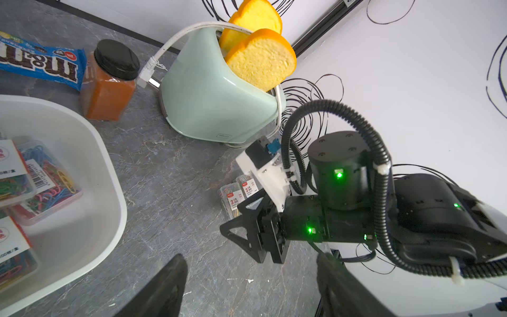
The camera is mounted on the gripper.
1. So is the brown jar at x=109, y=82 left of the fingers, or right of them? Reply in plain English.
The answer is left.
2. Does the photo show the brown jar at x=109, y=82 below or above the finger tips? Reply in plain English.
The brown jar at x=109, y=82 appears above the finger tips in the photo.
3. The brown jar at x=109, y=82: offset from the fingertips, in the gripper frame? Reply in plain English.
Move 16.7 cm to the left, 7.1 cm up and 16.3 cm forward.
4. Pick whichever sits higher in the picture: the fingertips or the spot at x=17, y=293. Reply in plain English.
In the picture, the fingertips appear higher than the spot at x=17, y=293.
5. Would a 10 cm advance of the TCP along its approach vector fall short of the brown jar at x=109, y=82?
yes
